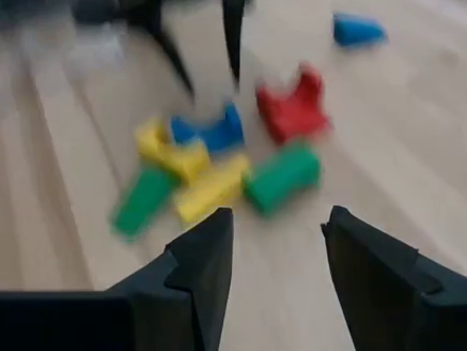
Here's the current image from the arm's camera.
Going to the red block near (295, 119) after the yellow block near (214, 189), would the gripper head left or right? Right
To tow the green block near (290, 172) farther from the yellow block near (214, 189), which way should the robot drag it, left or right? Right
In a Cartesian frame with y pointing up over the image, would subtracting the y of the yellow block near (214, 189) from the y of the red block near (295, 119) give a positive or negative number? Positive
If y increases upward from the bottom of the image, is the y of the yellow block near (214, 189) minus the y of the red block near (295, 119) positive or negative? Negative
